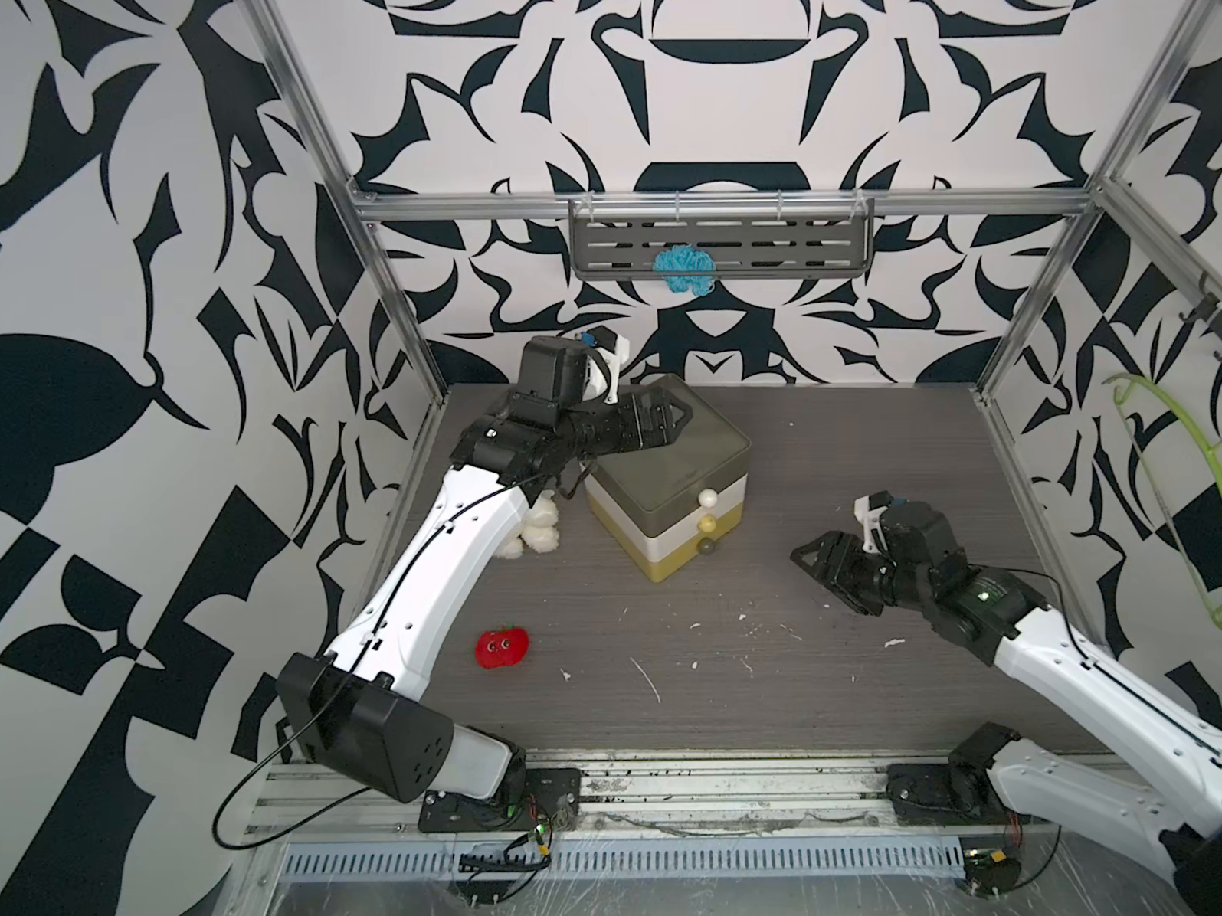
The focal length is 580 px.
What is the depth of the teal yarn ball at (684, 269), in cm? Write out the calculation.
True span: about 9.7 cm
Opposite edges: (653, 269), (714, 269)
Span in the image = 714 - 653 = 61 px
Depth = focal length * true span / span in the image = 580 * 9.7 / 61 = 92.2 cm
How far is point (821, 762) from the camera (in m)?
0.792
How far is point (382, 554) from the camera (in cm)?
102.9
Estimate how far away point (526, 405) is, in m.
0.556
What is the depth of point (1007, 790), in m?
0.625
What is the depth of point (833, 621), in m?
0.912
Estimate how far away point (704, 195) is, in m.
0.939
